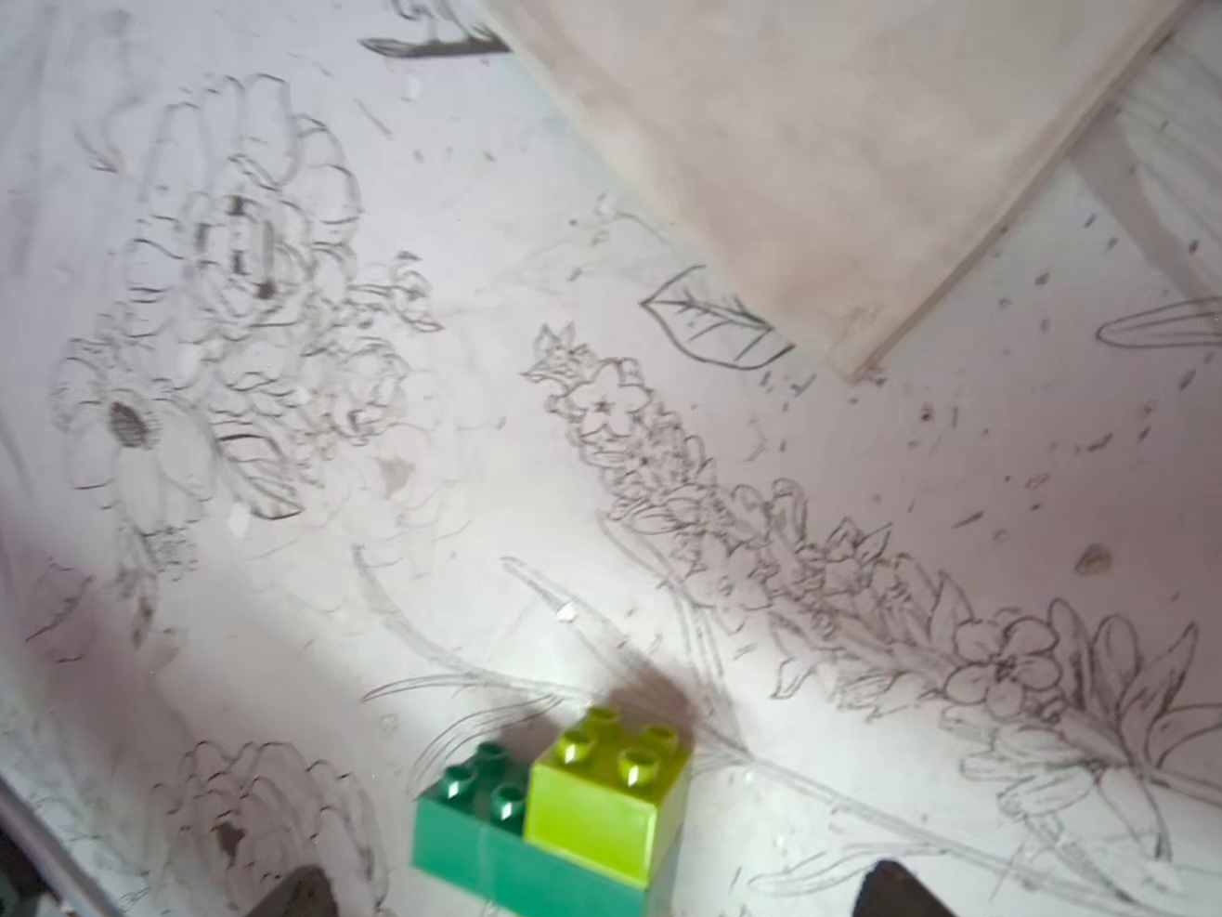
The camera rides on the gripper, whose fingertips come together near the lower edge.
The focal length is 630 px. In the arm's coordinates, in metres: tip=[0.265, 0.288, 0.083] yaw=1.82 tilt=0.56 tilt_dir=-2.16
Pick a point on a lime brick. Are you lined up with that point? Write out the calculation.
Lime brick: pixel (612, 779)
Spot straight below the gripper: (707, 738)
Gap right in the image ≈ -0.016 m
Gap up in the image ≈ -0.003 m
Image right, in the arm's axes = (cos(yaw), sin(yaw)) = (cos(1.82), sin(1.82)) = (-0.247, 0.969)
Image up, in the arm's axes = (-sin(yaw), cos(yaw)) = (-0.969, -0.247)
Move = gap right × image right + gap up × image up = -0.016 × (-0.247, 0.969) + (-0.003) × (-0.969, -0.247) = (0.007, -0.015) m
Goal = tip + move = (0.265, 0.288) + (0.007, -0.015) = (0.272, 0.273) m
Length of the move = √(0.007² + (-0.015)²) = 0.017 m
Lined up (within 0.02 m)? 0.017 < 0.02, so yes
